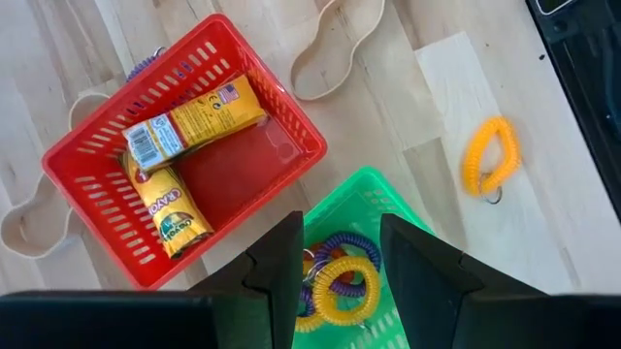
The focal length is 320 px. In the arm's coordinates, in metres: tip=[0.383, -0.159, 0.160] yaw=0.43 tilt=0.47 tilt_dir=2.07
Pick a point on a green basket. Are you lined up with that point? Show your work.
Green basket: pixel (369, 209)
Where the gripper would land: (332, 222)
Offset right in the image ≈ 0.027 m
Offset up in the image ≈ 0.009 m
Image right, in the arm's axes = (cos(yaw), sin(yaw)) = (cos(0.43), sin(0.43)) = (0.909, 0.417)
Image up, in the arm's axes = (-sin(yaw), cos(yaw)) = (-0.417, 0.909)
Move = offset right × image right + offset up × image up = 0.027 × (0.909, 0.417) + 0.009 × (-0.417, 0.909) = (0.021, 0.019) m
Target = tip + move = (0.383, -0.159) + (0.021, 0.019) = (0.404, -0.140) m
Length of the move = √(0.021² + 0.019²) = 0.028 m
Lined up (within 0.02 m)? 0.028 ≥ 0.02, so no
